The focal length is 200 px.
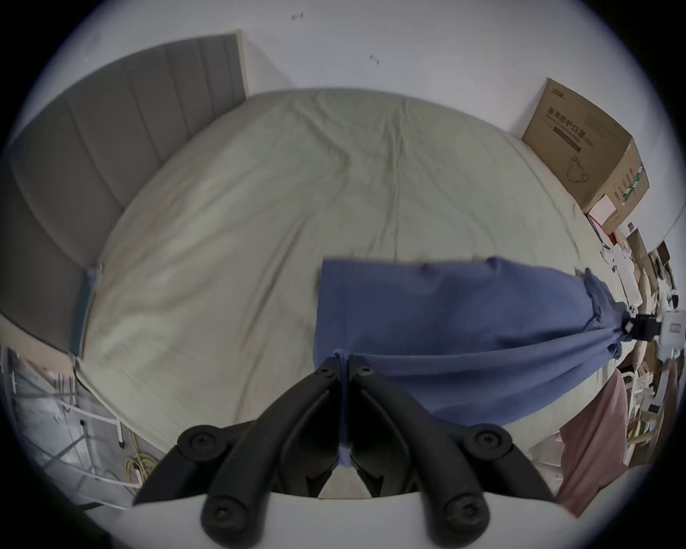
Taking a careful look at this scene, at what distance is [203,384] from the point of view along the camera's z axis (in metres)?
0.135

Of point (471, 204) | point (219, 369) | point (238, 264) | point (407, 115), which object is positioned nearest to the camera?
point (219, 369)

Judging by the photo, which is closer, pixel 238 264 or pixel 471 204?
pixel 238 264

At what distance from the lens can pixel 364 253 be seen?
211mm

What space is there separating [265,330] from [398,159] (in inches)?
13.30

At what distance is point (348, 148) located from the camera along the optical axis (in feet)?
1.054

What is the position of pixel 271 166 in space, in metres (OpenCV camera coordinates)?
(-0.116, -0.177, 0.287)

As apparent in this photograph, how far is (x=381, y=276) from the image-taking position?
0.199 meters

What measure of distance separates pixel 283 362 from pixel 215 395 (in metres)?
0.070

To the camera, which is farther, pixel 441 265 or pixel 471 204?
pixel 471 204

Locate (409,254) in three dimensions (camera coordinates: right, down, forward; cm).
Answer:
(7.2, -2.3, 21.5)

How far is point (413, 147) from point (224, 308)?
0.429 meters

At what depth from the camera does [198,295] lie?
174mm

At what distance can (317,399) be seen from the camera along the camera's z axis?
0.071 metres

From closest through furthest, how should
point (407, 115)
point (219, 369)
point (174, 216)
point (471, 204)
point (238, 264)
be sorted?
1. point (219, 369)
2. point (238, 264)
3. point (174, 216)
4. point (471, 204)
5. point (407, 115)

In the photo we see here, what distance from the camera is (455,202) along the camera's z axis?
0.269 meters

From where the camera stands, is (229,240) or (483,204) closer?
(229,240)

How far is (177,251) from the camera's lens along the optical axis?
0.653ft

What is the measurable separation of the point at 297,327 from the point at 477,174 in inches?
17.26

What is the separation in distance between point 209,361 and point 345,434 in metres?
0.134

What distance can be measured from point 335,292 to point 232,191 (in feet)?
0.719

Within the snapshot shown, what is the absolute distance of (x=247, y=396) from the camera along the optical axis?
0.135 metres

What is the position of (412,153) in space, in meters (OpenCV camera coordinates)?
(0.135, -0.236, 0.334)
